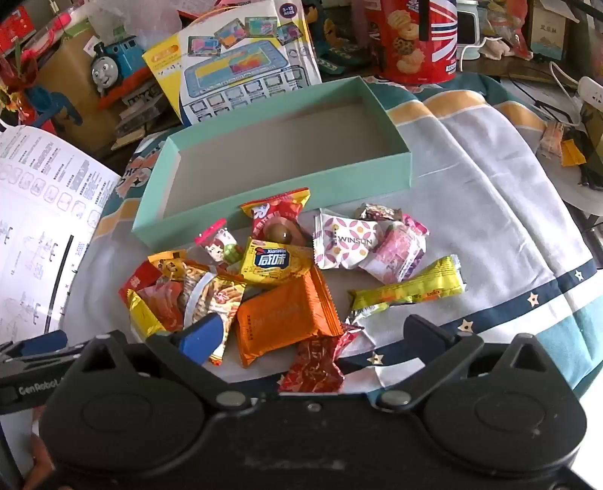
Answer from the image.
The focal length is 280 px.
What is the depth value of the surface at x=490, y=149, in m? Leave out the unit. 0.339
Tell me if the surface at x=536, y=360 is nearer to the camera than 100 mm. yes
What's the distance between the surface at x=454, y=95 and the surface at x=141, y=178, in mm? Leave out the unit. 624
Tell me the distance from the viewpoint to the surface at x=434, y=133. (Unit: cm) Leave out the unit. 36.8
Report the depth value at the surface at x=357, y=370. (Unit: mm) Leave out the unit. 230
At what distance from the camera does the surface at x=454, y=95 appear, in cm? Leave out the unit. 39.0
